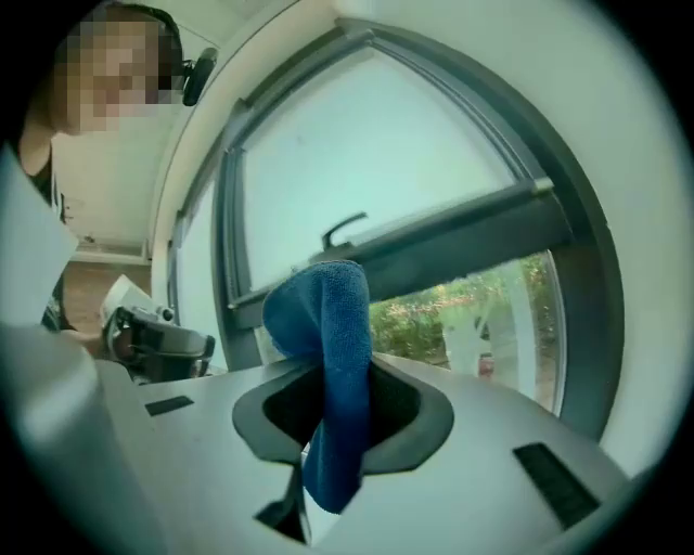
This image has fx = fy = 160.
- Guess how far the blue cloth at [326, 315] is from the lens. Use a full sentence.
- From the look of it, the blue cloth at [326, 315] is 9.5 cm from the camera.
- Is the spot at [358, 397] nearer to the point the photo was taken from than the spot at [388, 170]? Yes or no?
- Yes.
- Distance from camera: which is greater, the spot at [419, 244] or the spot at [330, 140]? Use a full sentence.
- Between the spot at [419, 244] and the spot at [330, 140], the greater distance from the camera belongs to the spot at [330, 140].
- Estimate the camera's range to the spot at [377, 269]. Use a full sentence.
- The spot at [377, 269] lies at roughly 27.8 cm from the camera.
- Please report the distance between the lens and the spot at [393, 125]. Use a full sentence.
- Seen from the camera, the spot at [393, 125] lies at a depth of 30.5 cm.
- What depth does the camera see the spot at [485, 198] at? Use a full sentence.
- From where the picture was taken, the spot at [485, 198] is about 19.8 cm away.
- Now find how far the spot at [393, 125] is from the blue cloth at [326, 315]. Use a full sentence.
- From the blue cloth at [326, 315] to the spot at [393, 125] it is 45.1 cm.
